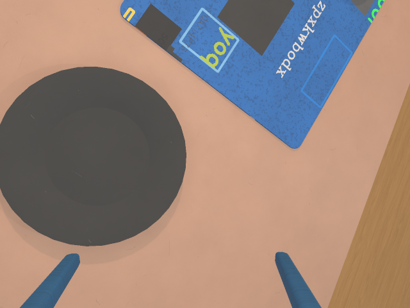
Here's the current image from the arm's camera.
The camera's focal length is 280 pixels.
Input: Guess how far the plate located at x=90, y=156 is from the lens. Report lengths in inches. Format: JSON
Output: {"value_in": 12.9}
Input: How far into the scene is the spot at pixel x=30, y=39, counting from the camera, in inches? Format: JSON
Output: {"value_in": 12.1}
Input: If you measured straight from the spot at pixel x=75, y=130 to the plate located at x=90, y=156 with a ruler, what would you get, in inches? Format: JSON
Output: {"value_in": 1.3}
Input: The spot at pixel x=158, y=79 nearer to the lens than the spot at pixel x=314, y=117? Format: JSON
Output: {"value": true}
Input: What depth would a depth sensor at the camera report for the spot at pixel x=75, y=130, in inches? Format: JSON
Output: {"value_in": 12.7}
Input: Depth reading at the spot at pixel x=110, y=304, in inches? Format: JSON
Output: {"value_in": 13.8}
